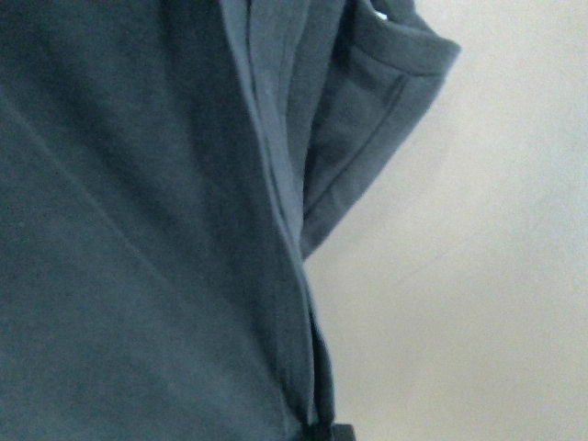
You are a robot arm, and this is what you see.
Of pixel [568, 205] and pixel [182, 160], which one is farther from the camera?
=> pixel [568, 205]
Tell me the distance from the camera to pixel [359, 298].
=> About 0.203 metres.
Along the viewing direction, how far away is pixel [124, 113]?
=> Maybe 0.147 metres.
How far back from the lens is pixel [488, 383]?
=> Approximately 0.242 metres.
Measure how far pixel [488, 383] and pixel [568, 205] are from each other.
=> That's roughly 0.112 metres.
What depth does the camera see pixel [250, 85] at?
=> I'd estimate 0.143 metres.
